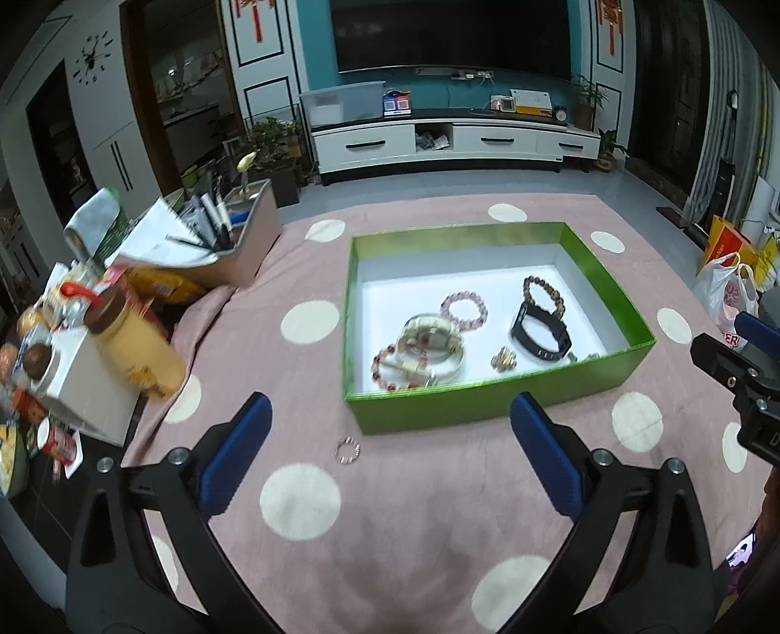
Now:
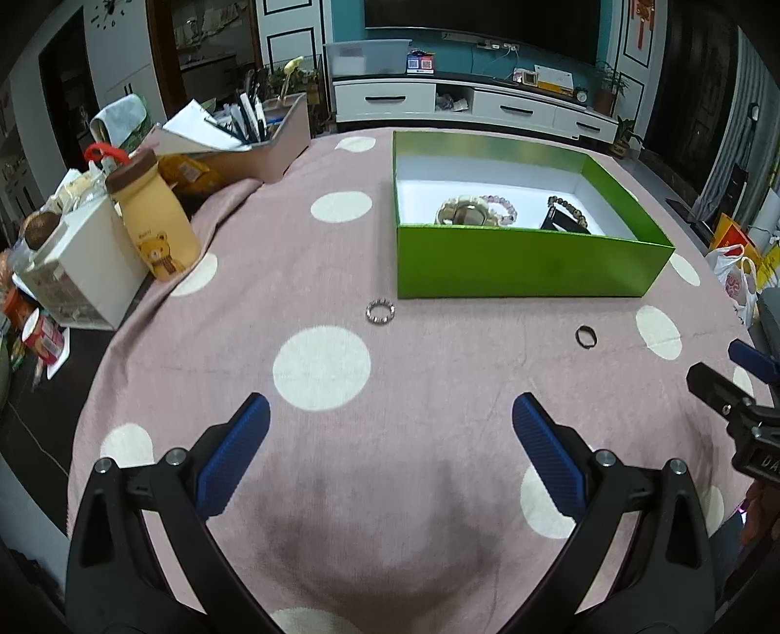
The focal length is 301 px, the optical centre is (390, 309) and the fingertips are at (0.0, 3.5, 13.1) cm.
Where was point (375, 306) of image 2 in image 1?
[342, 446]
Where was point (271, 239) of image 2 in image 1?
[246, 365]
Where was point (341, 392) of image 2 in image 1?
[317, 525]
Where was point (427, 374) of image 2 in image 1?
[390, 508]
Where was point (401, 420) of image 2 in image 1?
[369, 549]
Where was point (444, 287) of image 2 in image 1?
[405, 426]
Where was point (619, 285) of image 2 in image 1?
[594, 382]
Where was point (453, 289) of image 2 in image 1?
[413, 426]
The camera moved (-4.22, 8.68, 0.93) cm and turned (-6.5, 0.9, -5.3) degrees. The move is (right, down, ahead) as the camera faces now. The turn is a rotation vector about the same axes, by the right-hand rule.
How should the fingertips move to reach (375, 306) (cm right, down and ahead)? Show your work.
Match in image 1: (342, 446)
Lens distortion: too large to triangulate
Depth ≈ 24.0 cm
Right of the camera = (x - centre x) · depth / focal length = (375 - 390) · 24.0 / 301 = -1.2 cm
Down from the camera = (y - centre y) · depth / focal length = (306 - 309) · 24.0 / 301 = -0.2 cm
From the fingertips = (right, down, depth) - fingertips = (-1.2, -0.2, 24.0) - (0.0, 3.5, 13.1) = (-1.2, -3.7, 10.9) cm
Would the fingertips close on that exact spot? no
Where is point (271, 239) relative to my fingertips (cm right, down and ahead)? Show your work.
Match in image 1: (246, 365)
Lens distortion: too large to triangulate
Depth ≈ 30.0 cm
Right of the camera ≈ -12.8 cm
Down from the camera ≈ -7.5 cm
From the fingertips = (right, down, depth) - fingertips = (-12.8, -7.5, 30.0) - (0.0, 3.5, 13.1) = (-12.8, -11.0, 16.9) cm
Would the fingertips close on that exact spot? no
